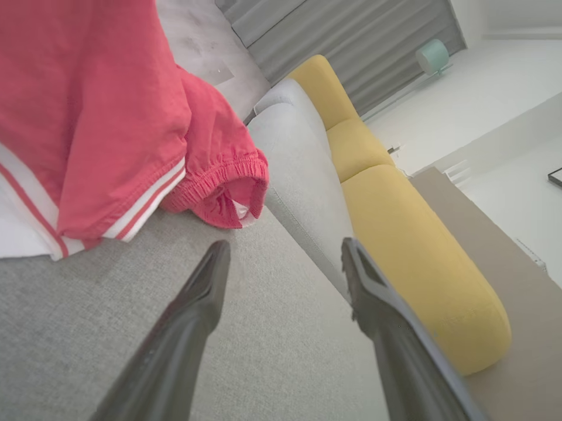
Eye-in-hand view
Prompt: What is the depth value of the spot at [530, 331]? No need to be exact. Spell it out.
Response: Thirty-four inches

Prompt: What is the depth value of the spot at [332, 90]? No need to be exact. Spell it out.
Response: One hundred eight inches

Prompt: What is the depth value of the spot at [317, 35]? No need to be exact. Spell it out.
Response: One hundred thirty inches

Prompt: What is the depth value of the spot at [521, 322]? No need to be exact. Spell it out.
Response: Thirty-five inches

Prompt: What is the depth value of the spot at [364, 275]? No need to be exact. Spell it out.
Response: Three inches

